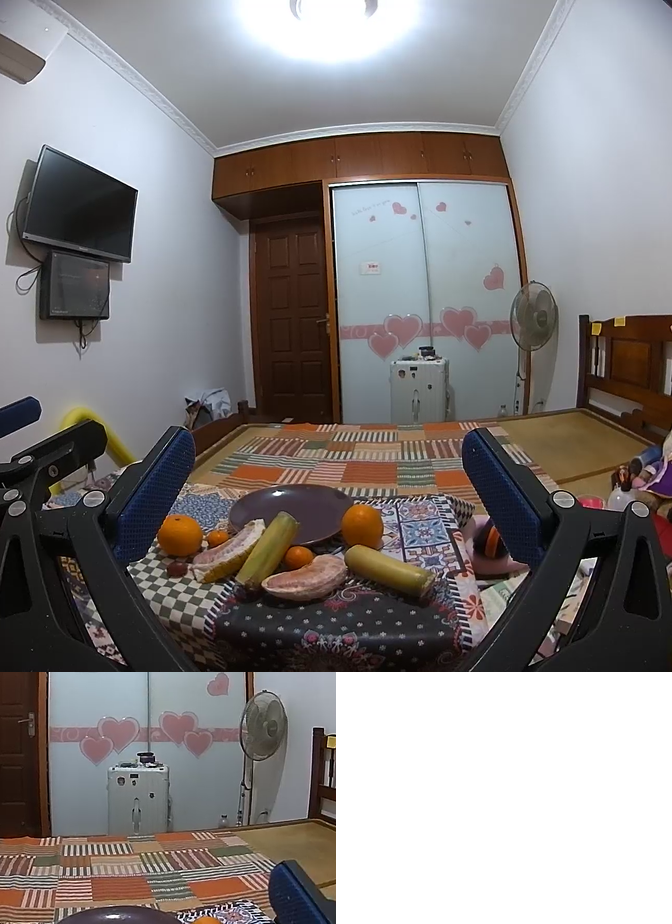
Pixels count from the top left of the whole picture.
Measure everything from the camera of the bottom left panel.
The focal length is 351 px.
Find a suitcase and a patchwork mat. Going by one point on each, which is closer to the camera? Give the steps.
Suitcase: pixel (138, 798), depth ≈ 202.3 cm
Patchwork mat: pixel (124, 869), depth ≈ 119.0 cm
Compare the depths: 119.0 < 202.3
Closer: patchwork mat
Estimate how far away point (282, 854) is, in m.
1.25
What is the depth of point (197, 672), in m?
2.41
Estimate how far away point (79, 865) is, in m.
1.22
